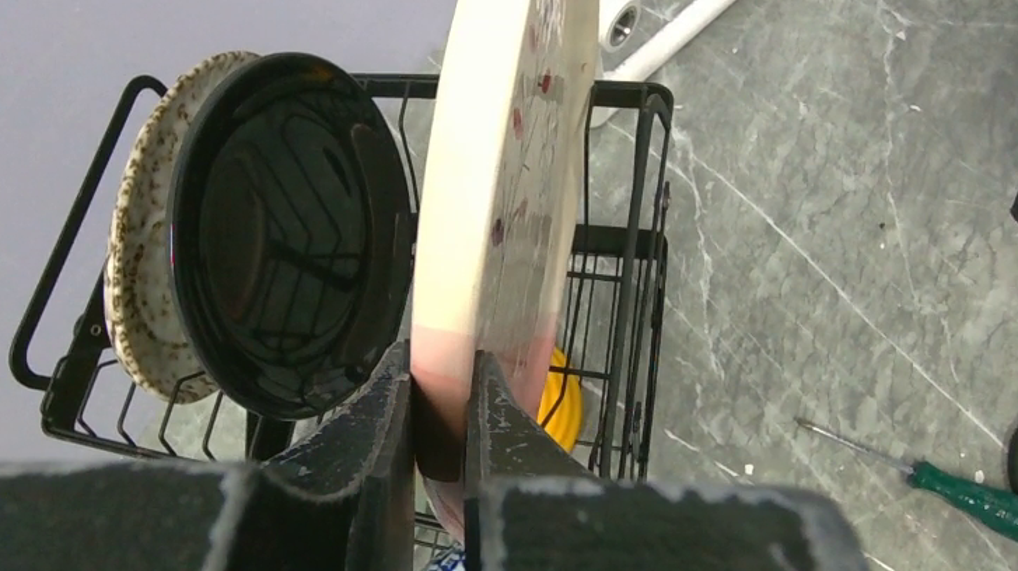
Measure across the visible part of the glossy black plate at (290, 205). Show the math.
Physical size ≈ 14.3 cm
Opposite edges: (278, 55), (304, 418)
Size in pixels = √((304 - 278)² + (418 - 55)²) = 364 px
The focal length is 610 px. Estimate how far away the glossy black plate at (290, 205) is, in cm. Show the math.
Distance from the camera = focal length × physical size / size in pixels = 610 × 14.3 / 364 = 24.0 cm
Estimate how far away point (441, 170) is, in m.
0.103
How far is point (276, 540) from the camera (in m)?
0.037
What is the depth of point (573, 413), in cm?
43.3
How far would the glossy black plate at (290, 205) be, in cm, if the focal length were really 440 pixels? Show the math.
Distance from the camera = focal length × physical size / size in pixels = 440 × 14.3 / 364 = 17.3 cm
